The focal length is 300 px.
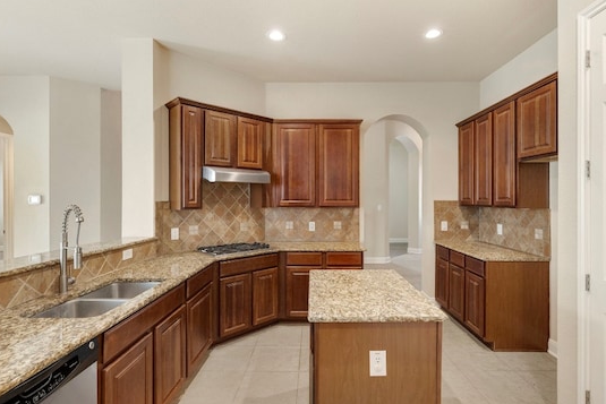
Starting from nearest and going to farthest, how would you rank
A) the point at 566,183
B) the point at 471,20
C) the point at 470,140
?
1. the point at 566,183
2. the point at 471,20
3. the point at 470,140

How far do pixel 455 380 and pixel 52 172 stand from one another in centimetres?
524

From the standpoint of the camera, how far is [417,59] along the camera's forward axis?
340 centimetres

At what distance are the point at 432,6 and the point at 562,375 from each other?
284 centimetres

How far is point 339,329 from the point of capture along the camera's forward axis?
1.45 metres

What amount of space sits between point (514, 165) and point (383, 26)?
5.99 feet

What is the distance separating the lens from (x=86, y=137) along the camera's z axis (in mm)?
4447

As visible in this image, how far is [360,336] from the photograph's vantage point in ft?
4.74

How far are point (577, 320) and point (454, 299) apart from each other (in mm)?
1817

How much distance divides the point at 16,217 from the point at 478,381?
5.67m

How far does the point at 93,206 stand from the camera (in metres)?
4.46

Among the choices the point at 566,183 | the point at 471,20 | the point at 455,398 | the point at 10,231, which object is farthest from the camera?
the point at 10,231

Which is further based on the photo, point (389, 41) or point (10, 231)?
point (10, 231)

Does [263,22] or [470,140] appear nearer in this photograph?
[263,22]

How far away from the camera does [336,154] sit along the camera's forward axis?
3.79 metres

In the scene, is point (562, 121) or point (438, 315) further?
point (562, 121)

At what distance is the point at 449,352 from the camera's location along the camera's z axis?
289 cm

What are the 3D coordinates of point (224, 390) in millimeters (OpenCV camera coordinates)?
(-603, 1482, 2388)

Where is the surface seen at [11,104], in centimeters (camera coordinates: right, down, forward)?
(-383, -129, 420)

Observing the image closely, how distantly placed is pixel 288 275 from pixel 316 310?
205cm

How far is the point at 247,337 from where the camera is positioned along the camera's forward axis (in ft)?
10.8

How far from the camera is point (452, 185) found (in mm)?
4025

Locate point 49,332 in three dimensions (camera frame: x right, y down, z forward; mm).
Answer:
(-1114, 576, 1385)
